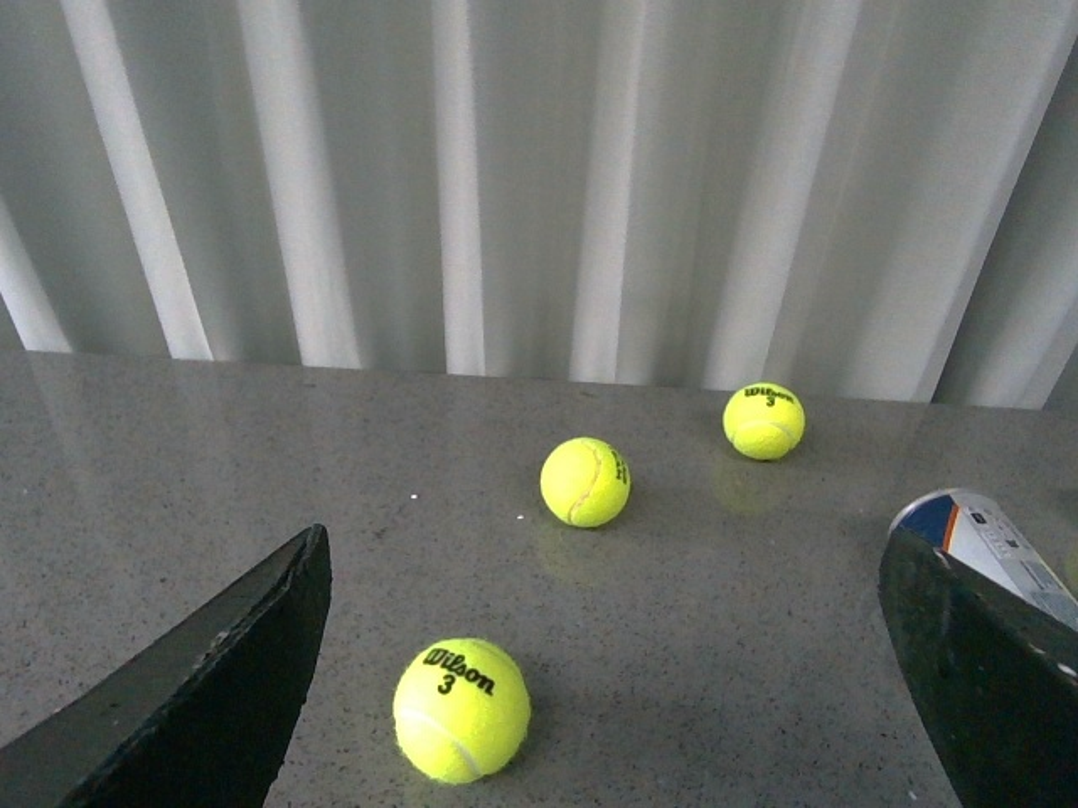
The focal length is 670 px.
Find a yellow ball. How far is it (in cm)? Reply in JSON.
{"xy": [765, 413], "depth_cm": 57.5}
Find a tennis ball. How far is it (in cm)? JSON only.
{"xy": [462, 706], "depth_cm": 31.4}
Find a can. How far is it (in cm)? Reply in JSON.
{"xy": [964, 522], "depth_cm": 35.9}
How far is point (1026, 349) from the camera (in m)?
0.672
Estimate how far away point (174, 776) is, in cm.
6.4
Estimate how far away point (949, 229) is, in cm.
61.0
